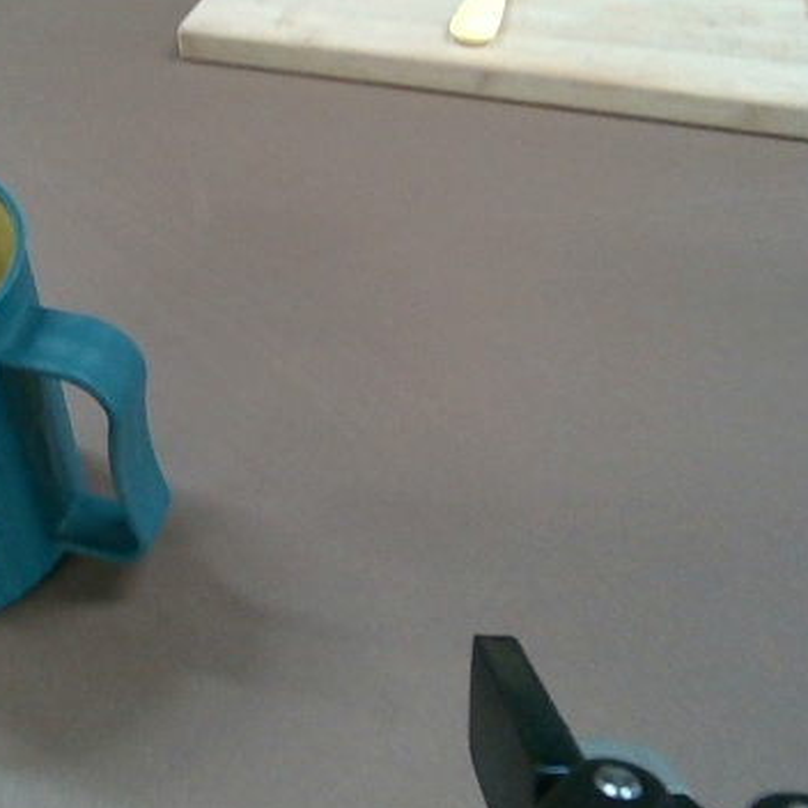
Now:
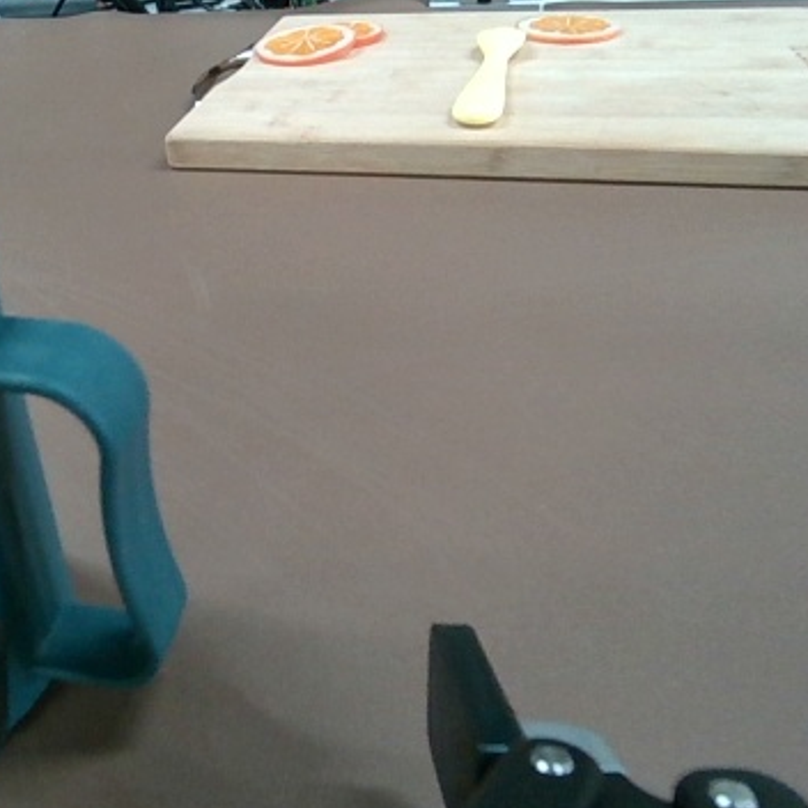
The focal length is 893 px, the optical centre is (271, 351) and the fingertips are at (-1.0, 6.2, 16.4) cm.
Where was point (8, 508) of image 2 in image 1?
[39, 438]
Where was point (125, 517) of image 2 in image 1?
[124, 459]
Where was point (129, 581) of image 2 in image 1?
[127, 498]
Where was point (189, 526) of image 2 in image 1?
[176, 429]
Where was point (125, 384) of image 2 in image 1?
[128, 370]
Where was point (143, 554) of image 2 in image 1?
[137, 481]
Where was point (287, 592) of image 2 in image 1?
[252, 490]
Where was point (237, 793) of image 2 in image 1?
[204, 640]
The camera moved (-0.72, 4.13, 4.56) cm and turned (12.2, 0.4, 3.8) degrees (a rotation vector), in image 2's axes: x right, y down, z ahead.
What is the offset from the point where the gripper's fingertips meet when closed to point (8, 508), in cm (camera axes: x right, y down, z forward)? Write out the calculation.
Match in image 1: (39, 438)
Lens distortion: small
Corrected for the turn = (39, 438) rotated by (-12.2, -0.4, -3.8) degrees = (34, 654)
Parallax in y = 654 - 508 = 146 px
Pixels from centre = 654 - 351 = 303 px
Depth = (focal length * move down - pixels from centre * move ahead) / parallax = (893 * 4.13 - 303 * 4.56) / 146 = (3688.09 - 1381.68) / 146 = 2306.41 / 146 = 15.8 cm
Right of the camera = (x - centre x) * depth / focal length = (8 - 271) * 15.8 / 893 = -4.7 cm
Down from the camera = (y - centre y) * depth / focal length = (508 - 351) * 15.8 / 893 = 2.8 cm
Offset = (right, down, depth) - fingertips = (-4.7, 2.8, 15.8) - (-1.0, 6.2, 16.4) = (-3.7, -3.4, -0.6) cm
If I closed now, would that point be between the fingertips? no
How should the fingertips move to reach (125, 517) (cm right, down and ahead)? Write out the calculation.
Match in image 1: (124, 459)
Lens distortion: small
Corrected for the turn = (124, 459) rotated by (-12.2, -0.4, -3.8) degrees = (124, 671)
Parallax in y = 671 - 517 = 154 px
Pixels from centre = 671 - 351 = 320 px
Depth = (focal length * move down - pixels from centre * move ahead) / parallax = (893 * 4.13 - 320 * 4.56) / 154 = (3688.09 - 1459.2) / 154 = 2228.89 / 154 = 14.5 cm
Right of the camera = (x - centre x) * depth / focal length = (125 - 271) * 14.5 / 893 = -2.4 cm
Down from the camera = (y - centre y) * depth / focal length = (517 - 351) * 14.5 / 893 = 2.7 cm
Offset = (right, down, depth) - fingertips = (-2.4, 2.7, 14.5) - (-1.0, 6.2, 16.4) = (-1.4, -3.5, -1.9) cm
If I closed now, would that point be between the fingertips? no
